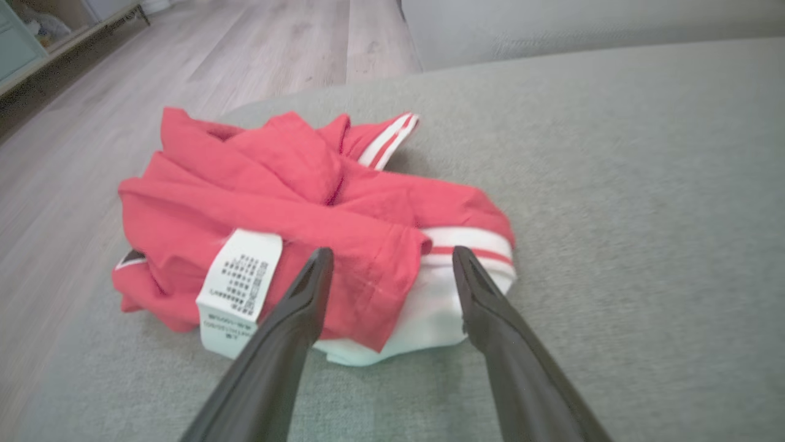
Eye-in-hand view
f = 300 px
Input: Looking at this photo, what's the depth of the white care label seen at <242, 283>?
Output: ~11 centimeters
